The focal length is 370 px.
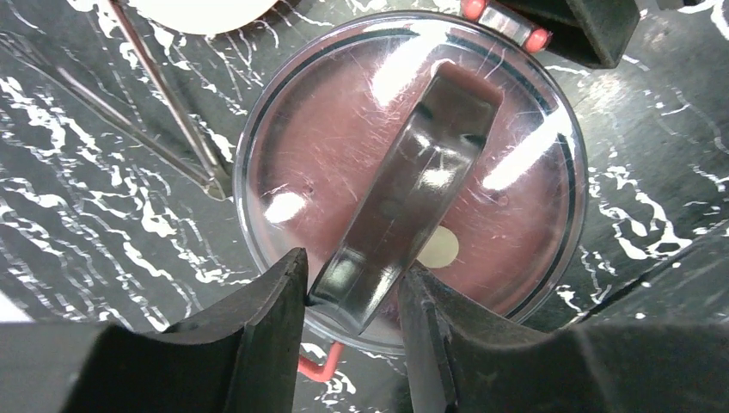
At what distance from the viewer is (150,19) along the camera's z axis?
33.7cm

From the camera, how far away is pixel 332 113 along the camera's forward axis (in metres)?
0.16

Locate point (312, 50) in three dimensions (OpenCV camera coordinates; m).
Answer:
(-0.018, -0.064, 0.147)

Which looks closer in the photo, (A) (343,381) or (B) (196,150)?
(B) (196,150)

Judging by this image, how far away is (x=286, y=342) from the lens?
96mm

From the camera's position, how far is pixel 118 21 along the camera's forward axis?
1.095 feet

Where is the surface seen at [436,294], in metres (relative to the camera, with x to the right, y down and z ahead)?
(0.020, 0.022, 0.095)

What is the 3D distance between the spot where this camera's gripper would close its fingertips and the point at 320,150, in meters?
0.05

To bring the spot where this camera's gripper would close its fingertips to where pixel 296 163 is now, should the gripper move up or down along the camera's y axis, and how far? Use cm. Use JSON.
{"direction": "up", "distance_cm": 3.8}

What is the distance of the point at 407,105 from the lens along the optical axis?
149mm

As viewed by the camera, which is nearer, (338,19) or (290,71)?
(290,71)

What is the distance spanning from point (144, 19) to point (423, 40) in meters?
0.32

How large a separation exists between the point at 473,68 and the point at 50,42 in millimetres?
432

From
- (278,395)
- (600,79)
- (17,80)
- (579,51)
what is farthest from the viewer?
(17,80)

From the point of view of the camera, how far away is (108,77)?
362mm

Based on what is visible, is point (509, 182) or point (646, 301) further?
point (646, 301)

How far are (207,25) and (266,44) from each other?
0.05 meters

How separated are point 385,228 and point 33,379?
92 mm

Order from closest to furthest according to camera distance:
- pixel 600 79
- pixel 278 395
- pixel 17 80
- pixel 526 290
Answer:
pixel 278 395, pixel 526 290, pixel 600 79, pixel 17 80

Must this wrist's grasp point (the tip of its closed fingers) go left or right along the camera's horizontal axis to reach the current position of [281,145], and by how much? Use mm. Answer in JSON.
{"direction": "left", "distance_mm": 31}

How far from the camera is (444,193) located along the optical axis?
110mm

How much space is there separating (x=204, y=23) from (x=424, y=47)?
0.793ft

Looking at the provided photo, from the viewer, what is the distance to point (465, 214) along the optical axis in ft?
0.52

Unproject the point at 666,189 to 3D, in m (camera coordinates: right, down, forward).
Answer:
(0.242, -0.016, 0.287)

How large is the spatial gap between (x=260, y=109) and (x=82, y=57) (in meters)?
0.33

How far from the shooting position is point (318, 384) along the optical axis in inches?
16.38

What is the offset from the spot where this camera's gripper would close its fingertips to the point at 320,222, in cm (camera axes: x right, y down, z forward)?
(-1.4, -1.2, 1.4)
